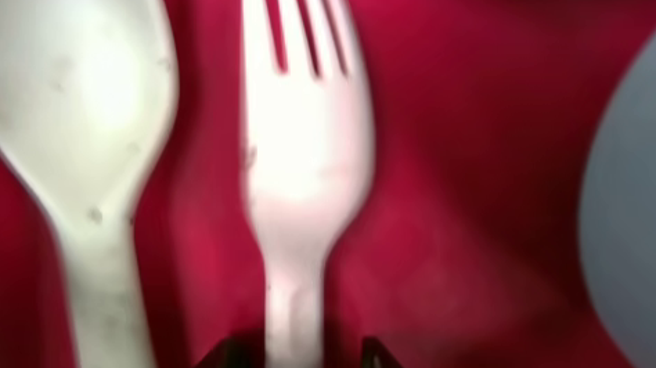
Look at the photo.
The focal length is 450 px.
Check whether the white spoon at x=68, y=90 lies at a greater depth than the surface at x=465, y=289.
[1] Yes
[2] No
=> 2
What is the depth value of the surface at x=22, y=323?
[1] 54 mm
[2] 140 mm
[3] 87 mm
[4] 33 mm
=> 3
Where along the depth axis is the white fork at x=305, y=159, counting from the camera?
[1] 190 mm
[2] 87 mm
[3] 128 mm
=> 2
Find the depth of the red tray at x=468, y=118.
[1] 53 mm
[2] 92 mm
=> 2
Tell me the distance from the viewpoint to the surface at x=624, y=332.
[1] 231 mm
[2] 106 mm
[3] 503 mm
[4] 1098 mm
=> 2
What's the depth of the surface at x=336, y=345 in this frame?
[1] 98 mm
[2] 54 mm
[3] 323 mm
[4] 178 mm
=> 1
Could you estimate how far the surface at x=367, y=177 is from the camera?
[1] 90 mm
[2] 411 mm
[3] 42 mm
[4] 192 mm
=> 1
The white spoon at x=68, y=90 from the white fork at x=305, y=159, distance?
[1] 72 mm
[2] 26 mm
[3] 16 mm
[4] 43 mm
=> 4
